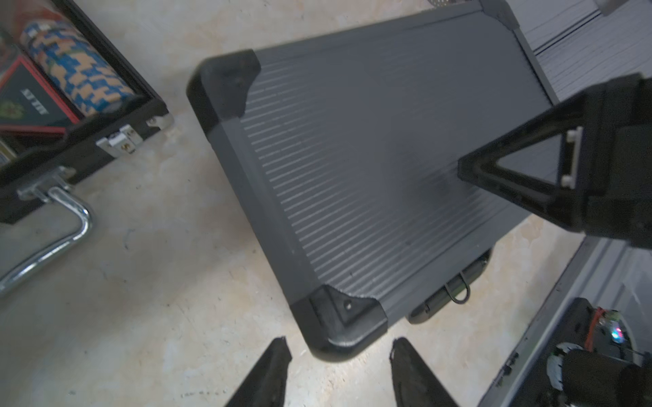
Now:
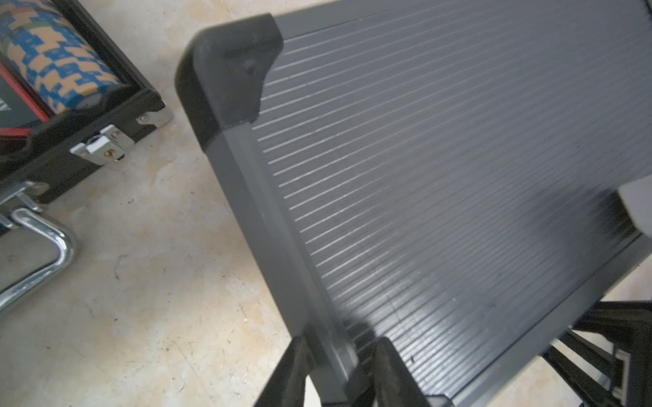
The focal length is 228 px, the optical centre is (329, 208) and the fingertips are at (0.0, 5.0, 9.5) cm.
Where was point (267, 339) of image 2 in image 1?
[251, 297]
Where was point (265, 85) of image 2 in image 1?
[249, 94]
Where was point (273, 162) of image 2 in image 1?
[254, 143]
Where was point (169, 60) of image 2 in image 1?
[171, 77]
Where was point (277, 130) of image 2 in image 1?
[257, 123]
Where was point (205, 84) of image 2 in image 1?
[209, 93]
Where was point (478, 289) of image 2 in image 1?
[399, 232]
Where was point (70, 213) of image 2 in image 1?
[88, 195]
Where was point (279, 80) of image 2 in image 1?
[258, 91]
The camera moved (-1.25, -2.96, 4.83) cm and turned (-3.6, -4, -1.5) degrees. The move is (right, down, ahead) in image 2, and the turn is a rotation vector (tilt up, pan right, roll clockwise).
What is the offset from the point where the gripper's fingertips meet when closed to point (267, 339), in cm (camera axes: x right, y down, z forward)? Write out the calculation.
Same point in image 1: (251, 297)
Lens distortion: small
Corrected for the turn = (251, 297) rotated by (3.6, 4, 1.5) degrees = (268, 277)
Disparity in y = 277 − 339 = -62 px
Pixels from centre = 277 − 208 = 69 px
Depth = (focal length × move down − pixels from centre × move ahead) ÷ disparity = (228 × (-2.96) − 69 × 4.83) ÷ (-62) = (-674.88 − 333.27) ÷ (-62) = -1008.15 ÷ (-62) = 16.3 cm
Right of the camera ≈ -4.5 cm
Down from the camera ≈ 8.8 cm
Offset = (right, down, depth) − fingertips = (-4.5, 8.8, 16.3) − (0.0, 5.0, 9.5) = (-4.5, 3.8, 6.8) cm
Between the fingers? no
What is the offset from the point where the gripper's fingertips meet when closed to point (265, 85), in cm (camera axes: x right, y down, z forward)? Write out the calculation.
Same point in image 1: (249, 94)
Lens distortion: small
Corrected for the turn = (249, 94) rotated by (3.6, 4, 1.5) degrees = (267, 76)
Disparity in y = 76 − 85 = -9 px, too small to triangulate
Depth ≈ 9.3 cm
Right of the camera ≈ -2.6 cm
Down from the camera ≈ -4.7 cm
Offset = (right, down, depth) − fingertips = (-2.6, -4.7, 9.3) − (0.0, 5.0, 9.5) = (-2.6, -9.7, -0.2) cm
Between the fingers? no
